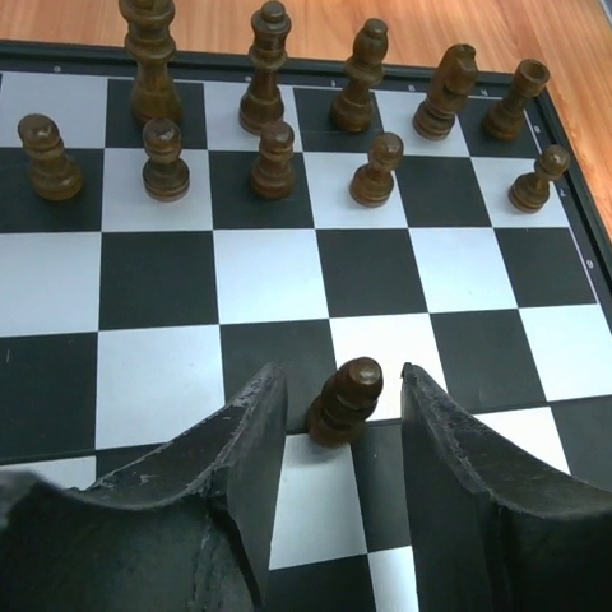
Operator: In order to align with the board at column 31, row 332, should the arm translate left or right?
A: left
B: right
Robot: A
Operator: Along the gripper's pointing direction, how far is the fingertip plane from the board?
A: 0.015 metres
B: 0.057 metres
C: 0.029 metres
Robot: A
